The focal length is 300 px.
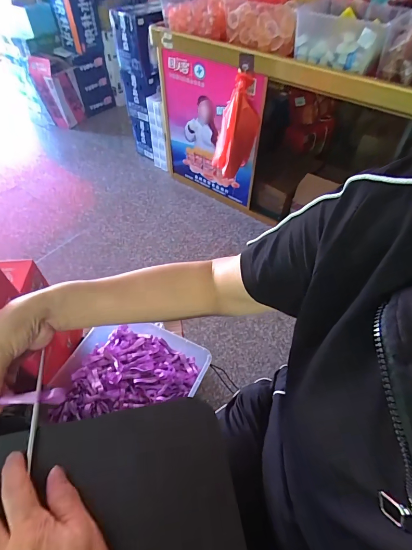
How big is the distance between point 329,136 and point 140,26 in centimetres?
134.1

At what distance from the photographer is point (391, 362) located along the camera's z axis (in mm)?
172

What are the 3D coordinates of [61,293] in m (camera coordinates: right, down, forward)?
(-0.161, 0.020, 0.334)

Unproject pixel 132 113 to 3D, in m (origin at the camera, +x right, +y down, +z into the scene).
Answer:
(-0.464, -1.021, 1.908)

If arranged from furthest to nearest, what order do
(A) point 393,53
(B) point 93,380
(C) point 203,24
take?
(C) point 203,24 > (A) point 393,53 > (B) point 93,380

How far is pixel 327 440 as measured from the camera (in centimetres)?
24.6

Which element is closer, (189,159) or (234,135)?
(234,135)

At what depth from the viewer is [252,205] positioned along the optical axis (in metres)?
1.703

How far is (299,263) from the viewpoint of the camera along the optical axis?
27.0 cm

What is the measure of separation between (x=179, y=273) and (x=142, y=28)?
1.683 meters

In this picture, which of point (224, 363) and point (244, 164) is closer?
point (224, 363)

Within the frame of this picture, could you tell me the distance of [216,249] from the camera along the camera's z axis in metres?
1.515

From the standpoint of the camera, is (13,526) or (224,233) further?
(224,233)

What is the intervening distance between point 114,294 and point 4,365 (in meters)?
0.128

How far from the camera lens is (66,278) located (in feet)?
4.475

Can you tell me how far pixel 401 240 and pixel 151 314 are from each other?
0.290 m

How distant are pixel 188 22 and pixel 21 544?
1717 mm

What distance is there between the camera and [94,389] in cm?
65.8

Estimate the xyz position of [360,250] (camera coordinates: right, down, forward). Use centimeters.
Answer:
(10.8, -1.7, 21.1)

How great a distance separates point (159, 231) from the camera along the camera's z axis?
159.2 cm

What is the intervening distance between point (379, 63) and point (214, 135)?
779 millimetres

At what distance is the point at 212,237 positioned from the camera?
5.190 ft

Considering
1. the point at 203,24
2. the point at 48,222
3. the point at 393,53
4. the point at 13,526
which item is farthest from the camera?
the point at 48,222
